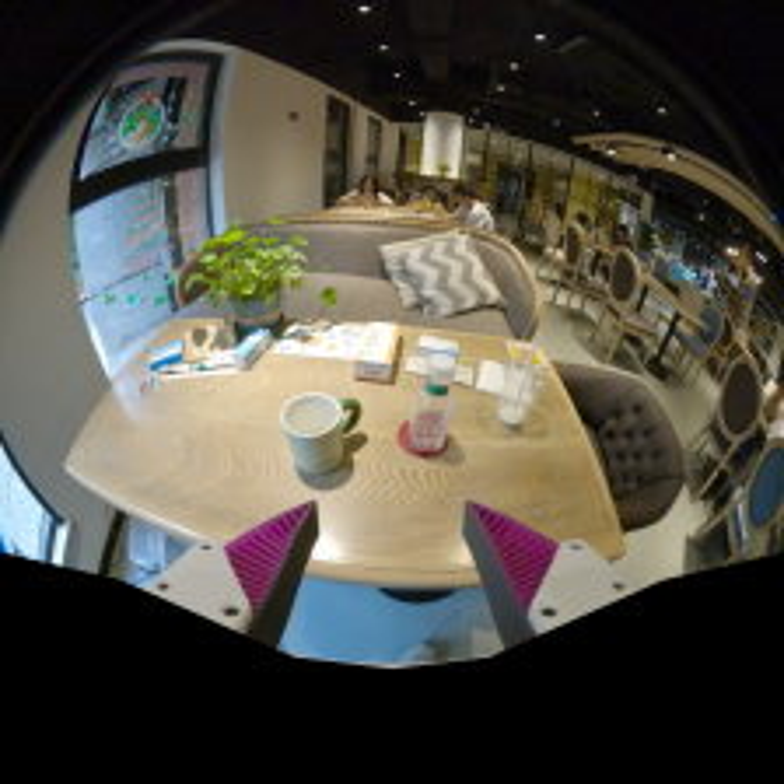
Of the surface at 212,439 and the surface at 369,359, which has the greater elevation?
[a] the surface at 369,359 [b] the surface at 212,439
a

